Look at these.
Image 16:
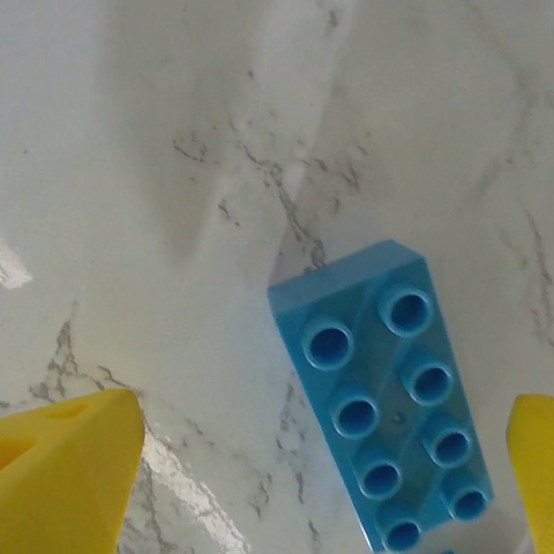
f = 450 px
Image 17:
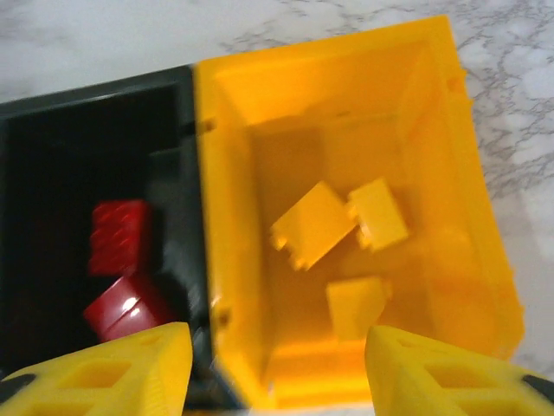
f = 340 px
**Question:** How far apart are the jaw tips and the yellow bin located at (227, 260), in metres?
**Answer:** 0.064 meters

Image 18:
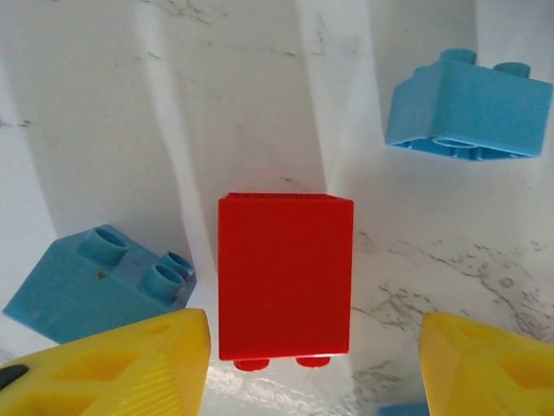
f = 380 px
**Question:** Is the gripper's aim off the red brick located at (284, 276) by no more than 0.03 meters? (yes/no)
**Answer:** yes

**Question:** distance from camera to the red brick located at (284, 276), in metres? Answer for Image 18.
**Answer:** 0.090 meters

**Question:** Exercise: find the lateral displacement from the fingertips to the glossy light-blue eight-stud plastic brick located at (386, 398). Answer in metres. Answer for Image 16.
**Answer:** right 0.012 meters

